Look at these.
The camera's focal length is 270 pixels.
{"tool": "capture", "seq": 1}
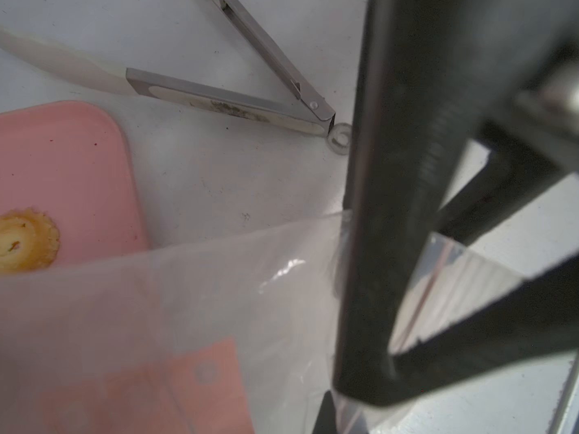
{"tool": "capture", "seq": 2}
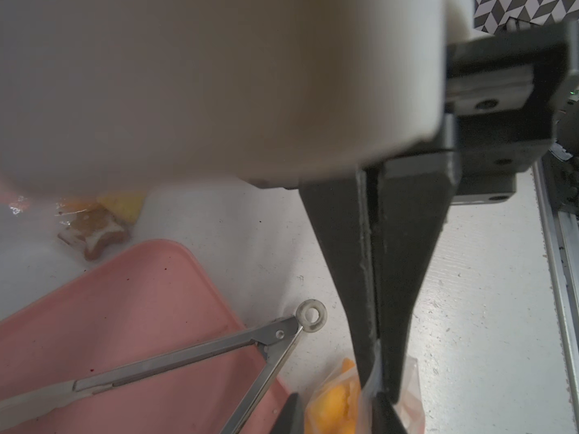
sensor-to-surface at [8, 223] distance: 259 mm
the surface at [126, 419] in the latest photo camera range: 185 mm
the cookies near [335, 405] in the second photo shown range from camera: 168 mm
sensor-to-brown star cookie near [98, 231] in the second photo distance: 244 mm
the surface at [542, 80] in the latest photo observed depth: 68 mm
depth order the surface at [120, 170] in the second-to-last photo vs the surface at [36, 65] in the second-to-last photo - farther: The surface at [36, 65] in the second-to-last photo
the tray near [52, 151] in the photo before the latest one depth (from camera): 206 mm
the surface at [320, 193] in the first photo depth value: 197 mm
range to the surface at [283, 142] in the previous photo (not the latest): 209 mm
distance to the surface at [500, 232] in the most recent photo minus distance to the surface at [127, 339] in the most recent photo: 55 mm
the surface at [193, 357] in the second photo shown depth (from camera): 201 mm
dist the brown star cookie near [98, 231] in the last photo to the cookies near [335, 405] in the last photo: 224 mm
